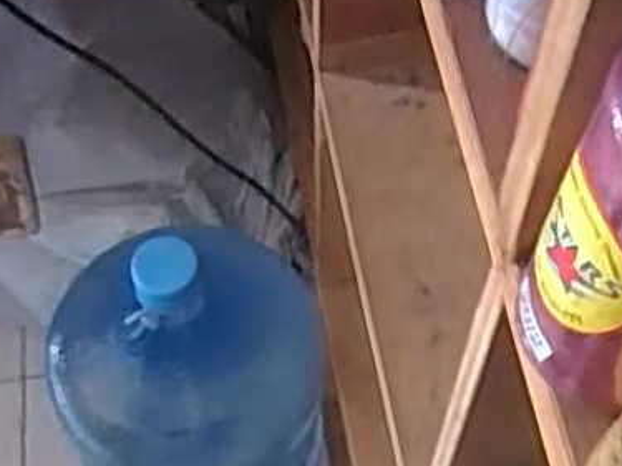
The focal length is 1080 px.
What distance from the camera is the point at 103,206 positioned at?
1152mm

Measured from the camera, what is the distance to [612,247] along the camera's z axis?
23.0 cm

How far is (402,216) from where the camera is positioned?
687mm

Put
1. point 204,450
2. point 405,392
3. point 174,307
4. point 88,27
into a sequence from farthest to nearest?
point 88,27, point 204,450, point 174,307, point 405,392

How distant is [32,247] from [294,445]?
387 mm

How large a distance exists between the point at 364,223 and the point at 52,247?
57.6cm

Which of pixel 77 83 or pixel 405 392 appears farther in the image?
pixel 77 83

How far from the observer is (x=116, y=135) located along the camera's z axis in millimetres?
1148

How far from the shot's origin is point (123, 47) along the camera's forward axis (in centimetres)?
114.0

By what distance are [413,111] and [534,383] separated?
0.47 metres

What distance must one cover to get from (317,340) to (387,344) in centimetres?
34.8

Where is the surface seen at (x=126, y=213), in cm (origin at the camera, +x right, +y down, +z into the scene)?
(-19.7, -2.1, 115.4)

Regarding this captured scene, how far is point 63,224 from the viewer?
3.799ft

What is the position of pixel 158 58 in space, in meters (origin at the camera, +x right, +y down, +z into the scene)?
(-0.162, -0.184, 1.152)

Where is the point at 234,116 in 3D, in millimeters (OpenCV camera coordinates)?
(-83, -126, 1180)

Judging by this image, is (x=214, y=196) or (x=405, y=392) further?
(x=214, y=196)

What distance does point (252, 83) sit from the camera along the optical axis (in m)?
1.18

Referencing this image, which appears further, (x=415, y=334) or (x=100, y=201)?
(x=100, y=201)

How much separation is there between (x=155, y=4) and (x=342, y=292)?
14.86 inches

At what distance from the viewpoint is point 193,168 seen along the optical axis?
3.708ft

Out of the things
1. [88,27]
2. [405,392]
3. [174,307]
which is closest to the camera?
[405,392]

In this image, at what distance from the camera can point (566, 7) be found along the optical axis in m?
0.23

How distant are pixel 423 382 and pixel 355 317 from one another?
1.188ft
